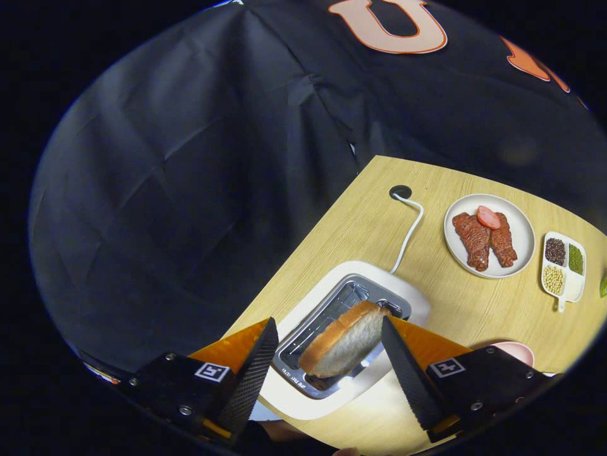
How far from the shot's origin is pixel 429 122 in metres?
0.505

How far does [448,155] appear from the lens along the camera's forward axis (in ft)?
1.792

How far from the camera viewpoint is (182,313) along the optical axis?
69.9cm

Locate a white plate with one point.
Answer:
(519,221)

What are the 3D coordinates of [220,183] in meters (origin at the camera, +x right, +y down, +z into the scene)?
(-0.299, -0.180, 0.690)

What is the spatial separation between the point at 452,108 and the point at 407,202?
0.384m

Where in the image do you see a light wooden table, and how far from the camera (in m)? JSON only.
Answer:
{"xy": [475, 310], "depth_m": 0.230}

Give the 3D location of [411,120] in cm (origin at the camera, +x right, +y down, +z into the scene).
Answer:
(36.1, -44.4, 56.3)

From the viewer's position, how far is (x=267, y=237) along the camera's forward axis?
2.983ft

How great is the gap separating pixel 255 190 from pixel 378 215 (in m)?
0.521

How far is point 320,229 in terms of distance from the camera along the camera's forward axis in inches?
20.21

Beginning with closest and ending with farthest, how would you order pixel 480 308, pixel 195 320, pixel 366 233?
pixel 480 308 → pixel 366 233 → pixel 195 320

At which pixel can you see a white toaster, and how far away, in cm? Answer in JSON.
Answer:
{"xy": [355, 297], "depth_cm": 19.8}

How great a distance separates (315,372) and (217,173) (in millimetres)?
718

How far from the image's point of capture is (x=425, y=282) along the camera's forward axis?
0.311 metres

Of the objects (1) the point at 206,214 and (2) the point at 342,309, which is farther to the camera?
(1) the point at 206,214

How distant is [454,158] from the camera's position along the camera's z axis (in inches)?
20.86

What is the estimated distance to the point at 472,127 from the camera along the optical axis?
0.376m

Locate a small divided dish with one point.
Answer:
(573, 288)

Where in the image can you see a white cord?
(409,234)

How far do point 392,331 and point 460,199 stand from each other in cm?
38.6

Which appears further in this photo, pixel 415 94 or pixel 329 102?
pixel 329 102

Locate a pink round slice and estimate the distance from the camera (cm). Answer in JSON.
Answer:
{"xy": [488, 217], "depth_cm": 28.2}
